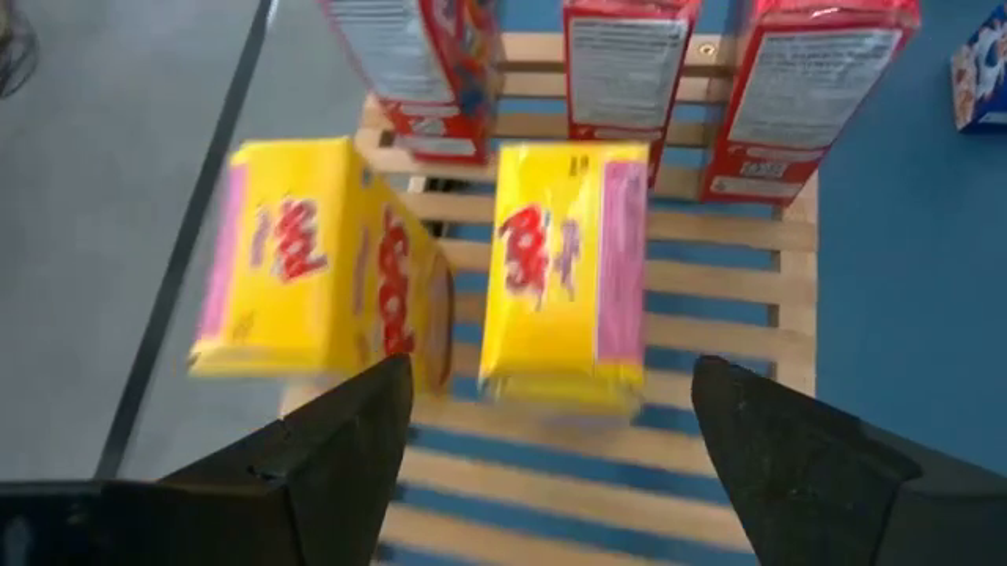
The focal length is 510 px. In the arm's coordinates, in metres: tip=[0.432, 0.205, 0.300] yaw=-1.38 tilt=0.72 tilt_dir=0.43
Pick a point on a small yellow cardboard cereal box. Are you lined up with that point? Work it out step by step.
Small yellow cardboard cereal box: pixel (331, 291)
Going straight down, the gripper lands at: (561, 385)
Offset right in the image ≈ -0.065 m
Offset up in the image ≈ 0.029 m
Image right, in the arm's axes = (cos(yaw), sin(yaw)) = (cos(-1.38), sin(-1.38)) = (0.190, -0.982)
Image up, in the arm's axes = (-sin(yaw), cos(yaw)) = (0.982, 0.190)
Move = offset right · image right + offset up · image up = -0.065 · (0.190, -0.982) + 0.029 · (0.982, 0.190) = (0.016, 0.069) m
Goal = tip + move = (0.432, 0.205) + (0.016, 0.069) = (0.448, 0.274) m
Length of the move = √(0.016² + 0.069²) = 0.071 m
Lined up (within 0.02 m)? 0.071 ≥ 0.02, so no
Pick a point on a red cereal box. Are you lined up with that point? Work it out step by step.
Red cereal box: pixel (420, 44)
Going straight down, the gripper lands at: (561, 385)
Offset right in the image ≈ -0.052 m
Offset up in the image ≈ 0.133 m
Image right, in the arm's axes = (cos(yaw), sin(yaw)) = (cos(-1.38), sin(-1.38)) = (0.190, -0.982)
Image up, in the arm's axes = (-sin(yaw), cos(yaw)) = (0.982, 0.190)
Move = offset right · image right + offset up · image up = -0.052 · (0.190, -0.982) + 0.133 · (0.982, 0.190) = (0.121, 0.076) m
Goal = tip + move = (0.432, 0.205) + (0.121, 0.076) = (0.553, 0.281) m
Length of the move = √(0.121² + 0.076²) = 0.143 m
Lined up (within 0.02 m)? 0.143 ≥ 0.02, so no
